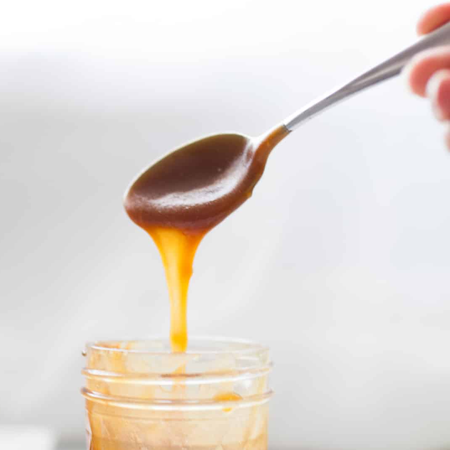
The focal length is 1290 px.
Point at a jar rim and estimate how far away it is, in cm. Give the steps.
Pixel: (190, 352)
Edge pixels: (84, 347), (266, 347)
Span in the image = 266 - 84 = 182 px
True span ≈ 6.4 cm
Depth = focal length × true span / span in the image = 1290 × 6.4 / 182 = 45.4 cm
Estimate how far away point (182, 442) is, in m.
0.406
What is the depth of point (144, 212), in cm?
44.7
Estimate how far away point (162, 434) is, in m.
0.407
